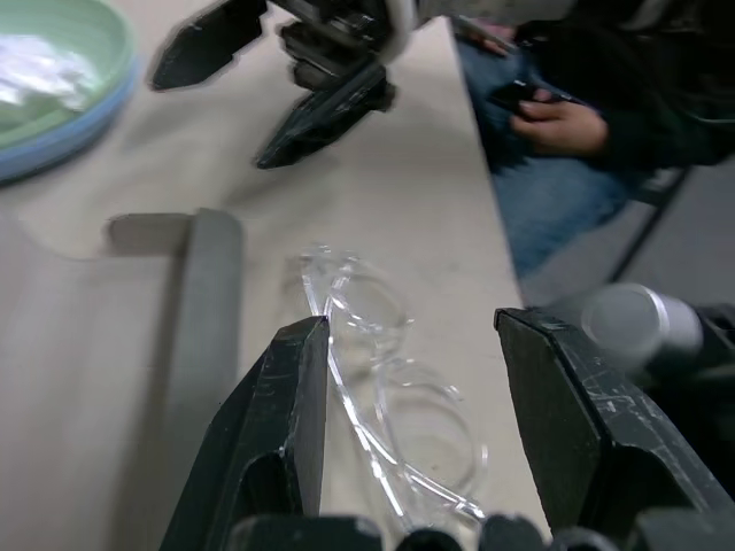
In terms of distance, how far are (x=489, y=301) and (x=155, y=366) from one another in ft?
0.458

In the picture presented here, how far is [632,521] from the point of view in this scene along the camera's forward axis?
0.062 meters

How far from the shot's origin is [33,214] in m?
0.208

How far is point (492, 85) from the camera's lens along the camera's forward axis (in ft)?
2.786

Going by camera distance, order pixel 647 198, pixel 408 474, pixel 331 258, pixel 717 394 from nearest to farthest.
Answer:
pixel 408 474 → pixel 331 258 → pixel 717 394 → pixel 647 198

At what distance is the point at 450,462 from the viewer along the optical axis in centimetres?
16.0

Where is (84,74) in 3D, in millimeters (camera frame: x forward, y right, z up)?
(260, -164, 119)

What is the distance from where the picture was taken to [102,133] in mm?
242

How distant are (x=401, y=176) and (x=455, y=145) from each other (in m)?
0.043

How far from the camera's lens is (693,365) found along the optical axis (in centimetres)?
33.7

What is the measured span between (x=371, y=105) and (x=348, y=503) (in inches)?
6.68

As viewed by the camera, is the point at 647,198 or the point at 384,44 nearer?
the point at 384,44

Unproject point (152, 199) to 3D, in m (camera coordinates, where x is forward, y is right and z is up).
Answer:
(0.219, -0.104, 0.039)

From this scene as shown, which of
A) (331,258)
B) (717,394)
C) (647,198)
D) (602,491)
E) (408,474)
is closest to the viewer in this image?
(602,491)

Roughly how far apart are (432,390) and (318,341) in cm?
9.4

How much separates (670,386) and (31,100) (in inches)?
18.19

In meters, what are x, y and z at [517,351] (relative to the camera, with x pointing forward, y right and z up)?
(0.095, 0.031, -0.015)

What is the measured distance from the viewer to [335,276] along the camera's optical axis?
0.665ft

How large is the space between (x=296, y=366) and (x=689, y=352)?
0.370 metres

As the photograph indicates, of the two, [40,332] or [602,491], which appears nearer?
[602,491]

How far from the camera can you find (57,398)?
0.159m

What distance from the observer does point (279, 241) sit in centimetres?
21.0

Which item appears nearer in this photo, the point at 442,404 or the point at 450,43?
the point at 442,404
